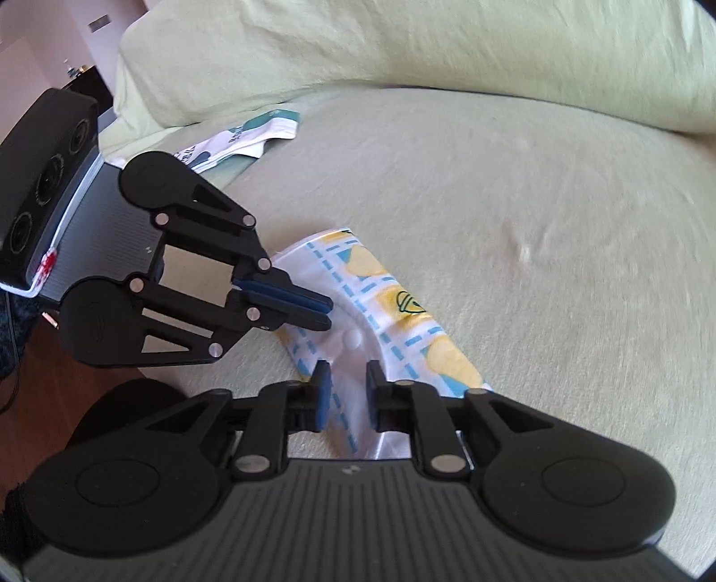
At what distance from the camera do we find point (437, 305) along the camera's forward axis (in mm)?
229

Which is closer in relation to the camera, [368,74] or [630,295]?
[630,295]

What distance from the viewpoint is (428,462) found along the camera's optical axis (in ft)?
0.186

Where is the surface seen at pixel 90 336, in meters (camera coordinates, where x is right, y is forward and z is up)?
(-0.114, 0.114, -0.021)

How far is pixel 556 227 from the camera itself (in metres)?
0.240

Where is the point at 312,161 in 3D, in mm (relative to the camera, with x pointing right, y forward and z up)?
(-46, 402, 161)

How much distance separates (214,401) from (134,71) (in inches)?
47.29

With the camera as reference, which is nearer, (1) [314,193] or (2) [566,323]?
(2) [566,323]

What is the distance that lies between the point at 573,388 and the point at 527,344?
4.3cm

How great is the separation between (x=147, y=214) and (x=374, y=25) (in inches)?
19.52

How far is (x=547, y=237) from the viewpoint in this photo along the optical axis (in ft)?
0.778

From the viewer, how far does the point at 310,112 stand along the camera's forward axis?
54.8 cm

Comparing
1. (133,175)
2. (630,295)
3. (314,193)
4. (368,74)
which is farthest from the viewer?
(368,74)

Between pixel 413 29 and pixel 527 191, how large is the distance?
1.128 ft

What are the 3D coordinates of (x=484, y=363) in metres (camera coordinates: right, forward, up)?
(0.085, 0.192, -0.046)

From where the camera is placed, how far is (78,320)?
0.372ft

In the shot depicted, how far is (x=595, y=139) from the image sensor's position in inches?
12.01

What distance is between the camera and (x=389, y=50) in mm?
449

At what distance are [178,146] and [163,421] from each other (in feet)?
2.717

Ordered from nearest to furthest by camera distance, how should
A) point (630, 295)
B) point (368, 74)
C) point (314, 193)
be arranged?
point (630, 295) → point (314, 193) → point (368, 74)

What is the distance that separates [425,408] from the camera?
8.0 centimetres

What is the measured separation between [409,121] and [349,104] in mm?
162
